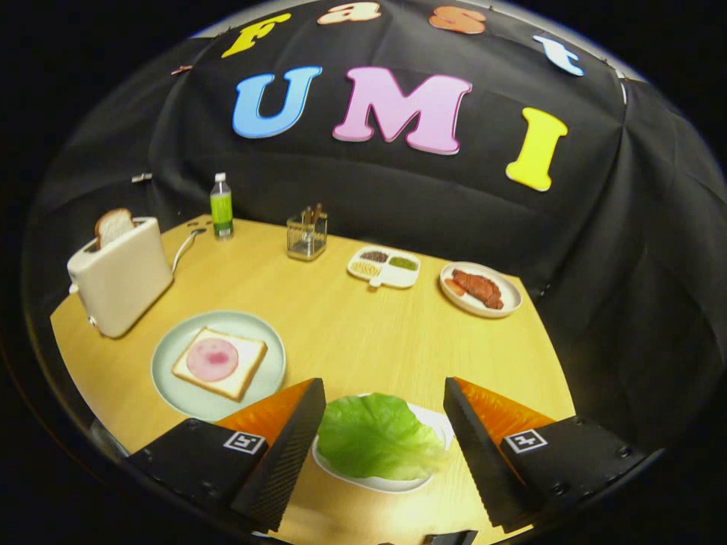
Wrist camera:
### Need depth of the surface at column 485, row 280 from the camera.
approx. 20.4 inches

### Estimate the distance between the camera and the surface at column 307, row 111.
approx. 23.1 inches

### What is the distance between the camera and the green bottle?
approx. 23.4 inches

